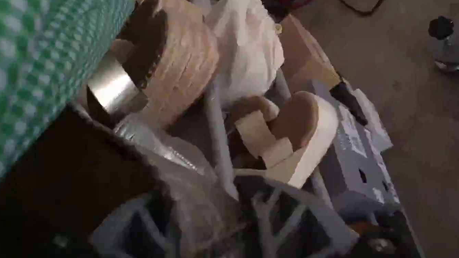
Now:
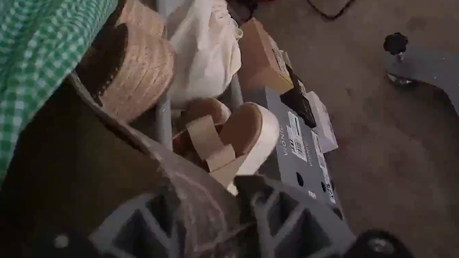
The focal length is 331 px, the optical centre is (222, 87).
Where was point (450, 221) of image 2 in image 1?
out of view
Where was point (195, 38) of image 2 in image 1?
[233, 34]
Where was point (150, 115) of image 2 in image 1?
[199, 106]
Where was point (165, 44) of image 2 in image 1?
[207, 29]
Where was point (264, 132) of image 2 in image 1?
[322, 120]
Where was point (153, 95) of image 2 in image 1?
[200, 83]
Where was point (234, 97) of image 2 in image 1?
[281, 92]
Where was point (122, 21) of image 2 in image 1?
[160, 8]
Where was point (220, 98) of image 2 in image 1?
[266, 95]
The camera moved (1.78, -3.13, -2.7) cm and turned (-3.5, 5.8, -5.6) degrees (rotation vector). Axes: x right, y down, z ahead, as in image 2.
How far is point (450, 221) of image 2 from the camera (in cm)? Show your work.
Same point in image 1: out of view, so can't triangulate
Depth ≈ 69.0 cm
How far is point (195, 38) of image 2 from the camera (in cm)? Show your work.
Same point in image 1: (233, 34)
Lens distortion: small
With the camera's turn undone = (233, 34) rotated by (3.5, -5.8, 5.6) degrees = (206, 13)
Parallax in y = 13 - 38 = -25 px
Pixels from centre = 13 - 87 = -74 px
Depth = (focal length × move down - pixels from centre × move ahead) / parallax = (331 × (-3.13) - (-74) × (-2.7)) / (-25) = (-1036.03 - 199.8) / (-25) = -1235.83 / (-25) = 49.4 cm
